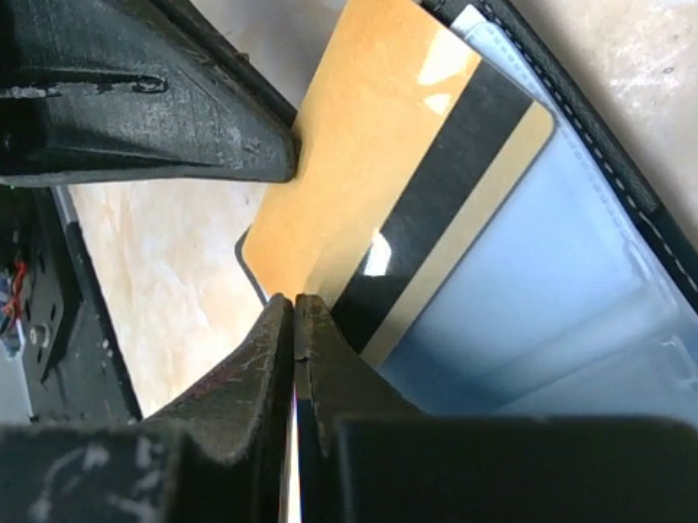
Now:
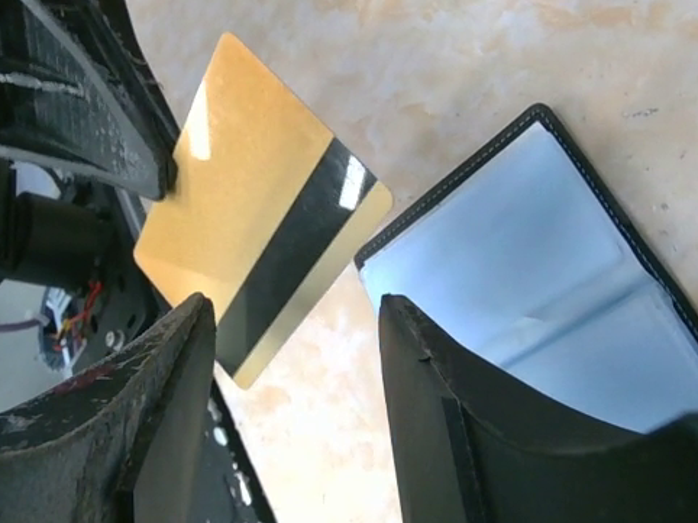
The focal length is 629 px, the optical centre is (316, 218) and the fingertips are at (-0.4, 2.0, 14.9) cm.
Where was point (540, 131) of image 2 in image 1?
[475, 16]
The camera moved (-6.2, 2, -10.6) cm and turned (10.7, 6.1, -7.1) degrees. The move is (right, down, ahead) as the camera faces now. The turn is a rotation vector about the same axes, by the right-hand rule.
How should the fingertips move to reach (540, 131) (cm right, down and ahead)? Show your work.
In image 1: (475, 16)
Lens distortion: small
With the camera's turn undone = (475, 16) rotated by (-10.7, -6.1, 7.1) degrees = (416, 158)
Parallax in x = 416 - 540 = -124 px
Pixels from centre = 416 - 316 = 100 px
Depth = (focal length * move right - pixels from centre * move ahead) / parallax = (629 * (-6.2) - 100 * (-10.6)) / (-124) = (-3899.8 - (-1060)) / (-124) = -2839.8 / (-124) = 22.9 cm
Right of the camera = (x - centre x) * depth / focal length = (540 - 316) * 22.9 / 629 = 8.2 cm
Down from the camera = (y - centre y) * depth / focal length = (131 - 218) * 22.9 / 629 = -3.2 cm
From the fingertips = (right, down, depth) - fingertips = (8.2, -3.2, 22.9) - (-0.4, 2.0, 14.9) = (8.6, -5.2, 8.0) cm
Between the fingers? no
